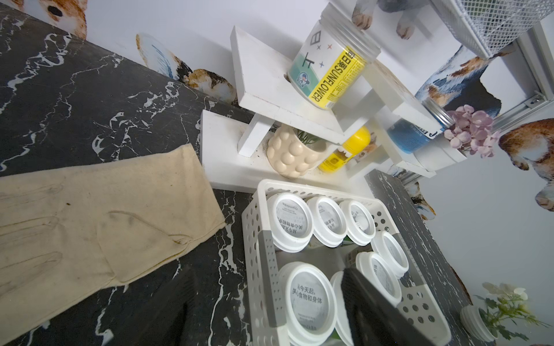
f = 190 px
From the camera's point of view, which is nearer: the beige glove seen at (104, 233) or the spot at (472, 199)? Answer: the beige glove seen at (104, 233)
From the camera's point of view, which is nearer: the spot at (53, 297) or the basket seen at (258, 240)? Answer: the spot at (53, 297)
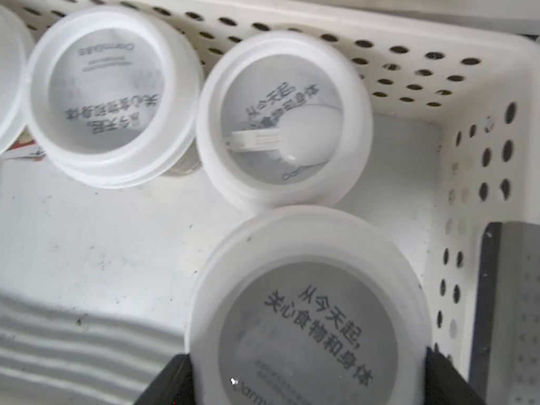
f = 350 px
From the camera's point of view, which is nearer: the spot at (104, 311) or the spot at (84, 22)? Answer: the spot at (84, 22)
